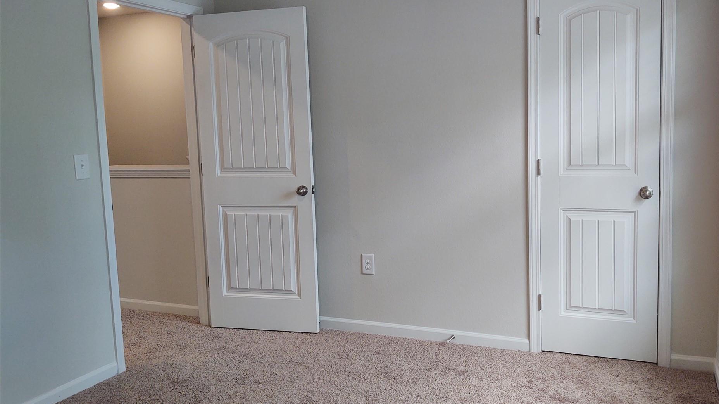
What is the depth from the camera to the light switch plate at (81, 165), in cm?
318.1
